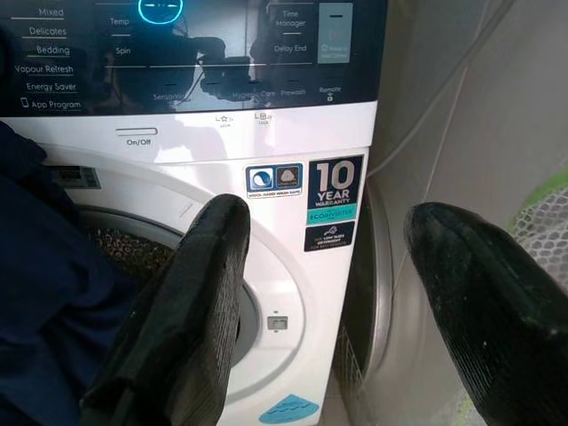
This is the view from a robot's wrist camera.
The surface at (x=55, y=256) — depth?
The surface at (x=55, y=256) has a depth from the camera of 0.22 m.
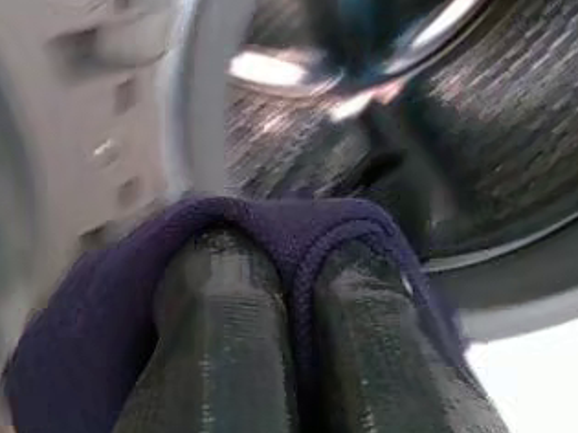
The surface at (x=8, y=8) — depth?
The surface at (x=8, y=8) has a depth from the camera of 0.23 m.
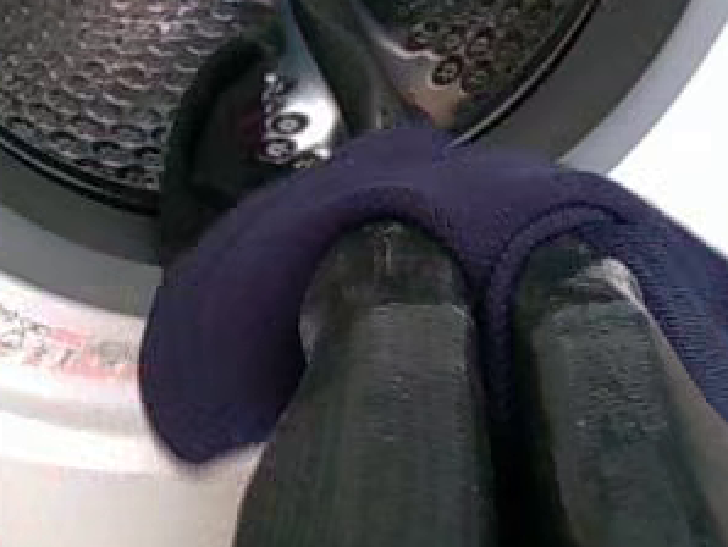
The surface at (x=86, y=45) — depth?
The surface at (x=86, y=45) has a depth from the camera of 0.59 m.
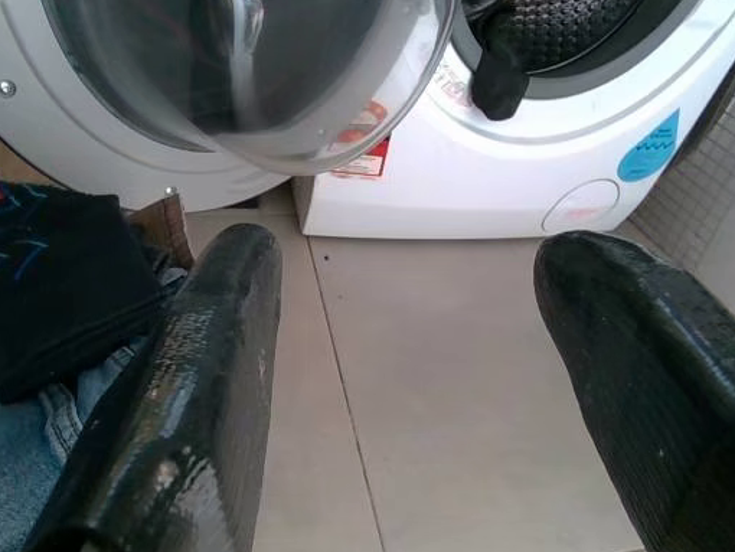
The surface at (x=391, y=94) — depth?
The surface at (x=391, y=94) has a depth from the camera of 0.45 m.
